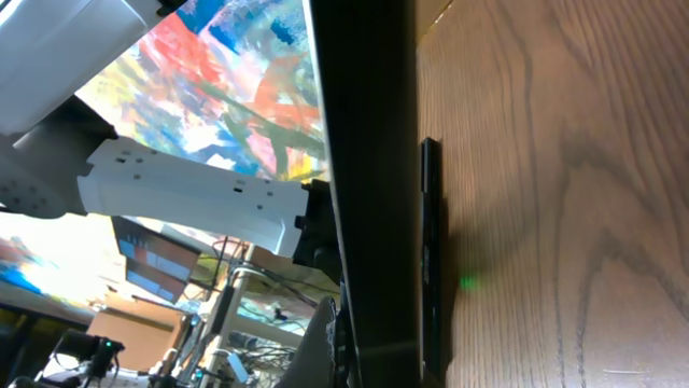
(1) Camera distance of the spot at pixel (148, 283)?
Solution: 2073 millimeters
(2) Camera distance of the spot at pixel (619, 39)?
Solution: 308 millimeters
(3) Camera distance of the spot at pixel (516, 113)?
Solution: 393 millimeters
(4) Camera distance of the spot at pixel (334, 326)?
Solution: 77 millimeters
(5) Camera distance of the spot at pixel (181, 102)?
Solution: 1070 millimeters
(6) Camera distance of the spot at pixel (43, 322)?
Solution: 4511 millimeters
